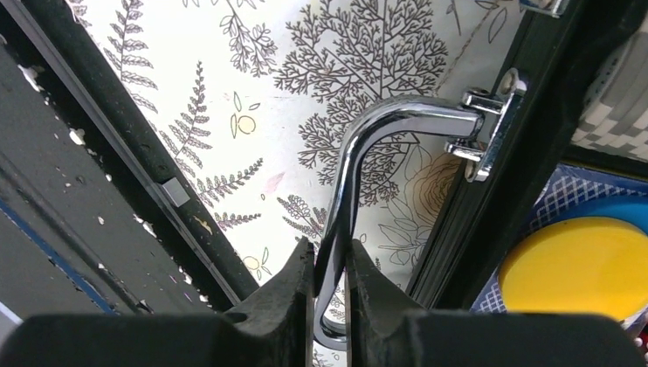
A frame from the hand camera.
[request] Under 16 cm from the camera, point (599, 112)?
[reply] Yes.
[request] Under 5 cm from the camera, point (387, 3)?
[reply] No.
[request] Under 20 cm from the camera, point (470, 238)?
[reply] Yes.
